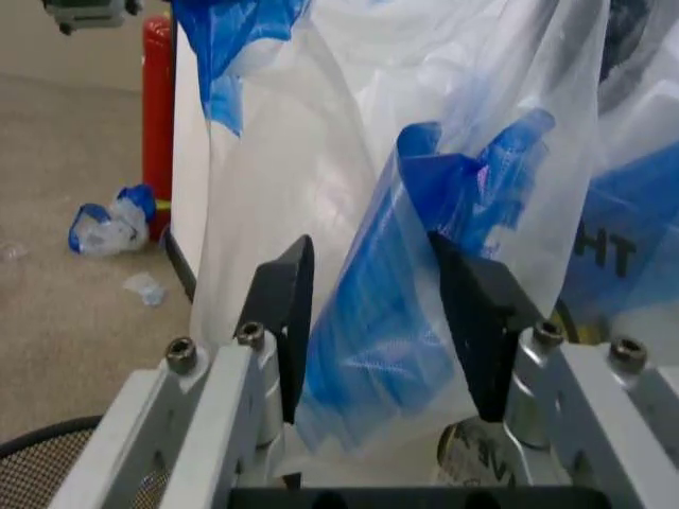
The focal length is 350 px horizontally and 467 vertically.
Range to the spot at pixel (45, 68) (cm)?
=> 158.2 centimeters
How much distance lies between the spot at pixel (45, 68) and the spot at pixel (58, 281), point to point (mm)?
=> 1320 millimeters
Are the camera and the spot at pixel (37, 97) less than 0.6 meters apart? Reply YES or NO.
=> NO
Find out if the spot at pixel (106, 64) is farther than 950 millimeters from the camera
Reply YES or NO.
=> YES
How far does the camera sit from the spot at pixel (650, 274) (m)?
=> 0.201 meters
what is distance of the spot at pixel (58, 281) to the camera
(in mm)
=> 739 millimeters
